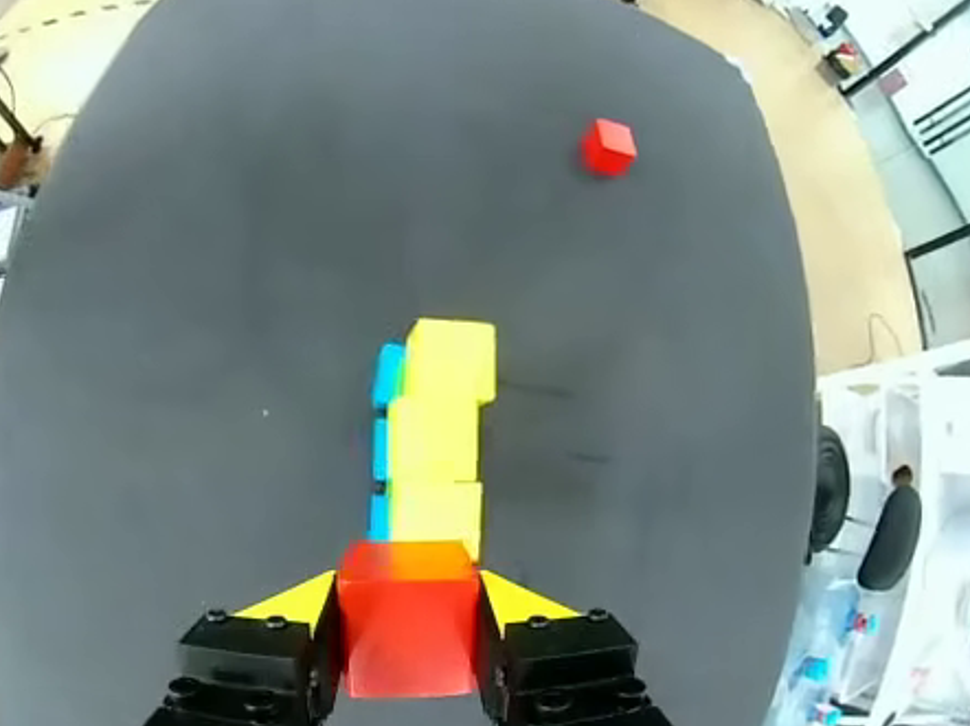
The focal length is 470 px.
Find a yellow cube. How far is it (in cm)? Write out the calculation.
Pixel: (450, 354)
Edges: (407, 354), (494, 364)
Span in the image = sqrt((494 - 407)**2 + (364 - 354)**2) = 88 px
Physical span ~ 3.3 cm
Distance = focal length * physical span / span in the image = 470 * 3.3 / 88 = 17.6 cm
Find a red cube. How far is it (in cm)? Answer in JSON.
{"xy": [608, 145], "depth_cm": 27.3}
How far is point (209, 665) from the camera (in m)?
0.059
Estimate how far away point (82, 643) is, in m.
0.204
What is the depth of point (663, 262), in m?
0.299
